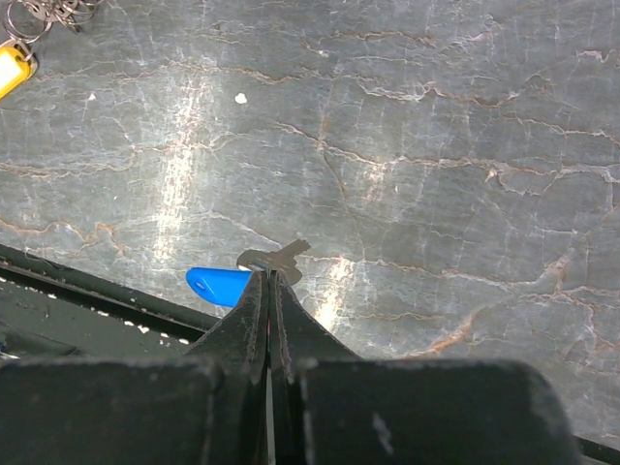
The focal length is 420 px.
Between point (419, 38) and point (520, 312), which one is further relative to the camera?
point (520, 312)

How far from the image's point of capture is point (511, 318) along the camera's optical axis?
0.284 meters

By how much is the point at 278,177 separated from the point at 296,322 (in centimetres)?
17.8

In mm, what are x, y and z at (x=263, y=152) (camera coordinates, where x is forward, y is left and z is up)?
(263, 29, 50)

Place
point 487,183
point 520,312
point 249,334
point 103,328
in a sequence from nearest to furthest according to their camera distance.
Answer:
point 249,334 → point 487,183 → point 520,312 → point 103,328

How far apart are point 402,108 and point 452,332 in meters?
0.152

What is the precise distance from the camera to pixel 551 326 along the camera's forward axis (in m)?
0.284

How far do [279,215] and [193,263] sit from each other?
0.070 metres

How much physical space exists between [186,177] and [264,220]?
0.193ft

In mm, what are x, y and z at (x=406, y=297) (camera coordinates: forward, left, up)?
(284, -63, -44)

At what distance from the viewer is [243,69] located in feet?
0.818

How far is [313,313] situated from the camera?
29.1 cm

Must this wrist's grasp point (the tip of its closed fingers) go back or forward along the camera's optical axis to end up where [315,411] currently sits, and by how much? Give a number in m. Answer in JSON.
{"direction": "back", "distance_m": 0.116}

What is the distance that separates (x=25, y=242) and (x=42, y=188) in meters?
0.046

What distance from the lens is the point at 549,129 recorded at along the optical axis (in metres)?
0.251

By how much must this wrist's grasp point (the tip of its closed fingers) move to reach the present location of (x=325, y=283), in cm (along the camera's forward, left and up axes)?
(13.6, -2.5, -1.6)

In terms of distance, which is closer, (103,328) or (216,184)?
(216,184)

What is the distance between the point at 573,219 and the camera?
0.868 feet

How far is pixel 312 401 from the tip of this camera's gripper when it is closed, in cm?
11.8

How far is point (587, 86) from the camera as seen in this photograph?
0.244 m

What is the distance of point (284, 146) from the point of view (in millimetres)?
261

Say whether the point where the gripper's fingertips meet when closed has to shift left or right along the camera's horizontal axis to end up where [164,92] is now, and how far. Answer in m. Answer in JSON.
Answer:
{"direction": "left", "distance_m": 0.077}

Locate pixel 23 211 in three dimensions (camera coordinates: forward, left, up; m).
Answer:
(0.282, 0.206, 0.015)

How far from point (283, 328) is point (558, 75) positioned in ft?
0.770

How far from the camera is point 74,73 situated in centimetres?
25.4

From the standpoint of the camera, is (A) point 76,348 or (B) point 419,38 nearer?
(B) point 419,38

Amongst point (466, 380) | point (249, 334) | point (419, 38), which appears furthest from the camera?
point (419, 38)
